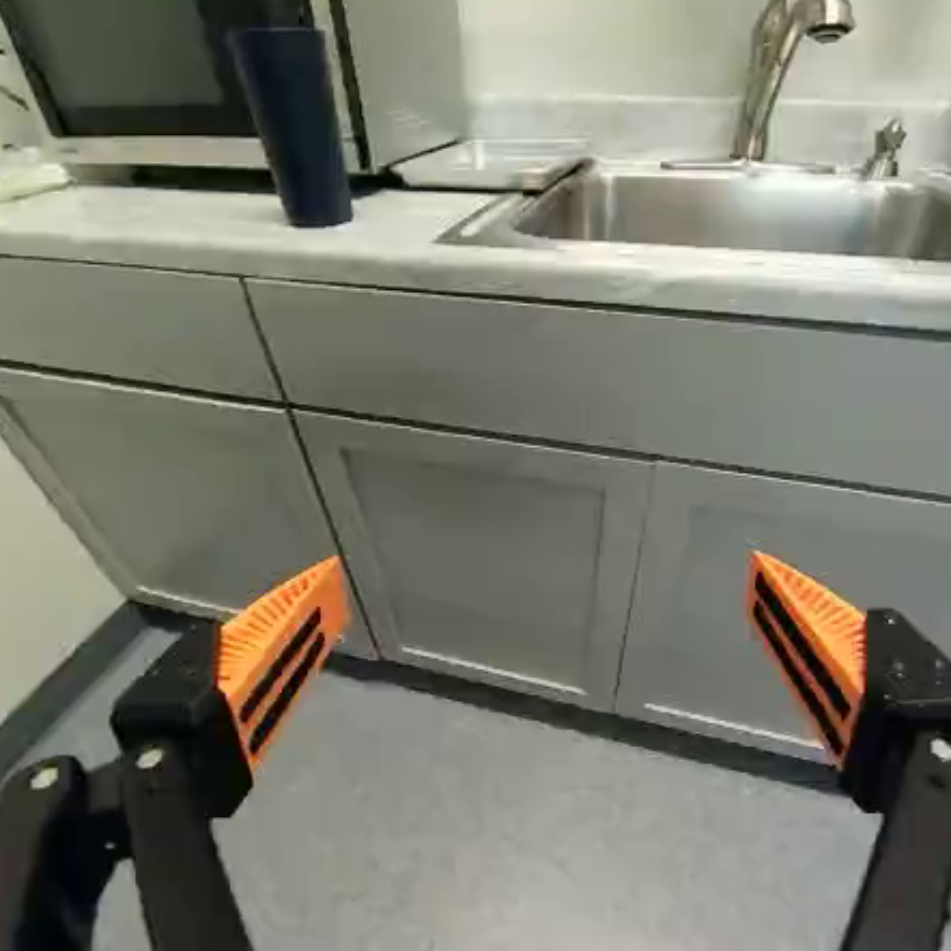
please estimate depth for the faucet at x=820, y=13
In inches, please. 21.3 inches
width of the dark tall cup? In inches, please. 3.0 inches
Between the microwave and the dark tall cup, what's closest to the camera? the dark tall cup
